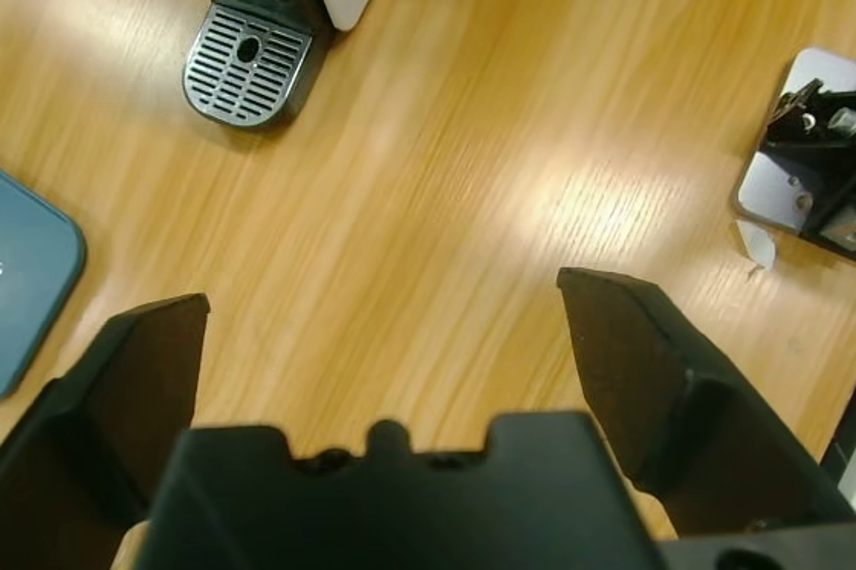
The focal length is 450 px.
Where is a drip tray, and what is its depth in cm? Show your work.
Position in the image: (245, 71)
Edge pixels: (189, 53), (307, 92)
Span in pixels = √((307 - 189)² + (92 - 53)²) = 124 px
Actual span ≈ 8.8 cm
Depth = focal length × actual span / span in pixels = 450 × 8.8 / 124 = 31.9 cm
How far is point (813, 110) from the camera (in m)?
0.249
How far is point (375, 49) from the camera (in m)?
0.323
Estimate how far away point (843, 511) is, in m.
0.054
